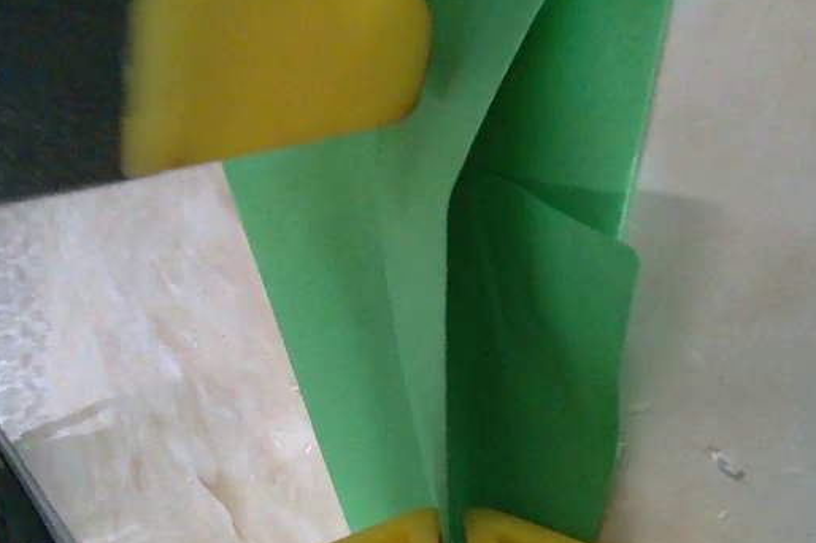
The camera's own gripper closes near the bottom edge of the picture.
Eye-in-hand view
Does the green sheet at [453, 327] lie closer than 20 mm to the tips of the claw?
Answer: No.
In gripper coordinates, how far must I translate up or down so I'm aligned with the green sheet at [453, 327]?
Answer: Up by 29 mm.
